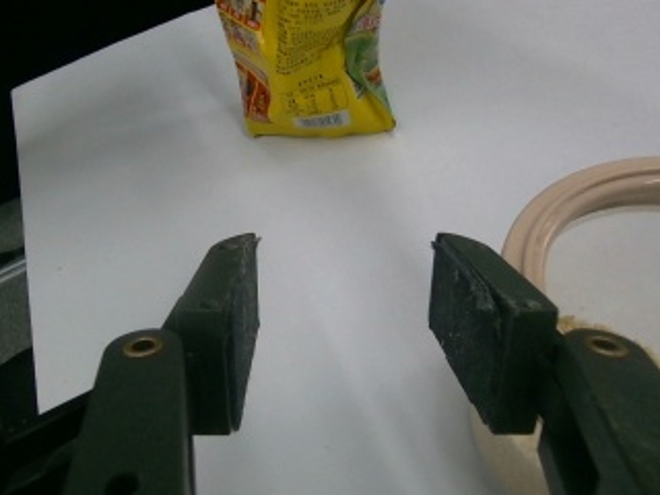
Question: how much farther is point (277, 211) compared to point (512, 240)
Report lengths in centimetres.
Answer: 14.7

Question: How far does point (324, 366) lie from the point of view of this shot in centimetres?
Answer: 19.4

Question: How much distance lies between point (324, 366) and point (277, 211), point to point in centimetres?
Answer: 9.8

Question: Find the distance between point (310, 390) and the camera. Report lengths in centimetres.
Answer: 18.8

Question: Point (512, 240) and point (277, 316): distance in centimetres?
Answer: 13.0

